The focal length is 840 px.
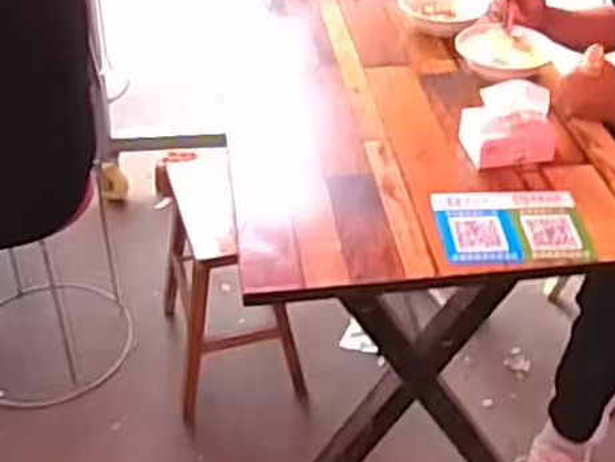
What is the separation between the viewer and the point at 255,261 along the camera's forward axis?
3.483ft

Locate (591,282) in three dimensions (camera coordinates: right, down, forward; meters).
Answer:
(0.491, 0.089, 1.431)

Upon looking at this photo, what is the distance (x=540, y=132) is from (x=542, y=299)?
92.0 cm

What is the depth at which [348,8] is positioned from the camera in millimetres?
1649

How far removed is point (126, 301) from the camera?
6.482 feet

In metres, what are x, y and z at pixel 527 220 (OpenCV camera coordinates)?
(0.298, -0.013, 1.123)

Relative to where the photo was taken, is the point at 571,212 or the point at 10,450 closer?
the point at 571,212

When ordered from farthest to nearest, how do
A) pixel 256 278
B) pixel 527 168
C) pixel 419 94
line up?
1. pixel 419 94
2. pixel 527 168
3. pixel 256 278

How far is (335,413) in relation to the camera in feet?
5.979

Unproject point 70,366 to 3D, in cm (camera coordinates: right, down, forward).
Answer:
(-52.8, 30.0, 191.5)

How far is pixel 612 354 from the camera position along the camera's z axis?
1436 mm

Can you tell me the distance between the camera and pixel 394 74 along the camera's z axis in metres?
1.434

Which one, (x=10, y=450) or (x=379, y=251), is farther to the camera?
(x=10, y=450)

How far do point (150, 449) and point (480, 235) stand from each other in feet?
2.938

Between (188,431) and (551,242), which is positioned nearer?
(551,242)

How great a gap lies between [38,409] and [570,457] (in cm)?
112.1

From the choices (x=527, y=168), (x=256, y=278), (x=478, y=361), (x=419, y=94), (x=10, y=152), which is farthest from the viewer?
(x=478, y=361)

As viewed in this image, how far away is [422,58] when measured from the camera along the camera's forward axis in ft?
4.855

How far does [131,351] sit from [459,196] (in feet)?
3.414

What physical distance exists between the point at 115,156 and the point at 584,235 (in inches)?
59.26

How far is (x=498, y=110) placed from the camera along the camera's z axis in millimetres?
1226

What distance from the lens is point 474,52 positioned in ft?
4.697

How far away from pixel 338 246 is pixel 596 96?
1.706 feet
